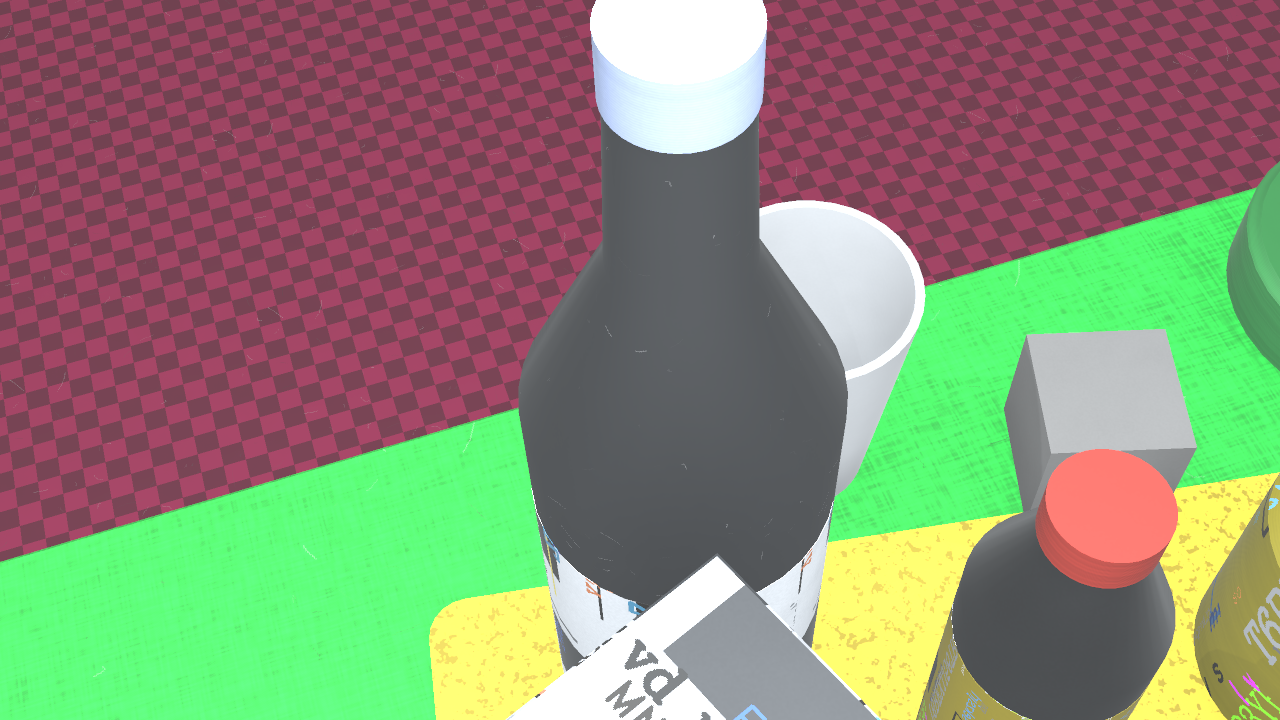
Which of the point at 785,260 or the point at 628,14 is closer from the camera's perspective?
the point at 628,14

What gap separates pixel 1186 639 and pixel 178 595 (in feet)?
1.129

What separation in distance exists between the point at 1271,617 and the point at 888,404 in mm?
167

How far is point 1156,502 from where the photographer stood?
0.359m

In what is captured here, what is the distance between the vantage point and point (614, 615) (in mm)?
380

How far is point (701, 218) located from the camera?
11.22 inches

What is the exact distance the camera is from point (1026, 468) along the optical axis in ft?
1.775

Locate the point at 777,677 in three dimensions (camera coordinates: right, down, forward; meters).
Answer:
(0.025, 0.058, 0.286)

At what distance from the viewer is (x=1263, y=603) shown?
0.452m

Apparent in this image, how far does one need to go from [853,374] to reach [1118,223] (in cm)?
133.2

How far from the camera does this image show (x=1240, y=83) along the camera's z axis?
1823mm

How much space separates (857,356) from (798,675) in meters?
0.272

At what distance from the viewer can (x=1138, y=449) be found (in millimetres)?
506

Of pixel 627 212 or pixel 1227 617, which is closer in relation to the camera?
pixel 627 212

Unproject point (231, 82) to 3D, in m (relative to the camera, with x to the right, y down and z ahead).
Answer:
(-0.491, -0.333, 1.871)

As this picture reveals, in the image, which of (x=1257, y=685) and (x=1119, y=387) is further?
(x=1119, y=387)

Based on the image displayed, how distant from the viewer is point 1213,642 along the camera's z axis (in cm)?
49.2
